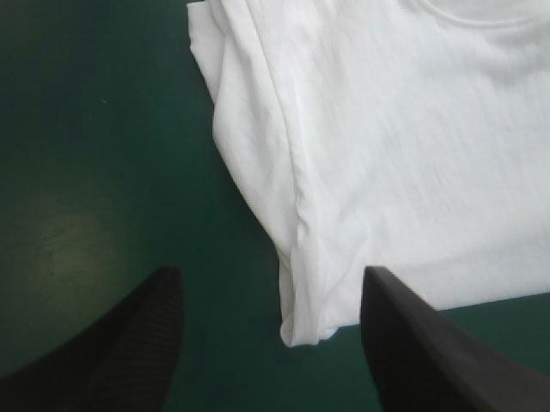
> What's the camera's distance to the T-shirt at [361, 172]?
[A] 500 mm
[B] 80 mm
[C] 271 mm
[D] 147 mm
[C]
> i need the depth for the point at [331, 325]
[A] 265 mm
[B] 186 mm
[A]
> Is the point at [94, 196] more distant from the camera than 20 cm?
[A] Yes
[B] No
[A]
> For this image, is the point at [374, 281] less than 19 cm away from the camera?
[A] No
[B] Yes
[B]
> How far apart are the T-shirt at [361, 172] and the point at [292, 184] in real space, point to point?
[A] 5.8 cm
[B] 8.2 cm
[A]
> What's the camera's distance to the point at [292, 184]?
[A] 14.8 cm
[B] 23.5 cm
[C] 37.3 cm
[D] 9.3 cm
[B]
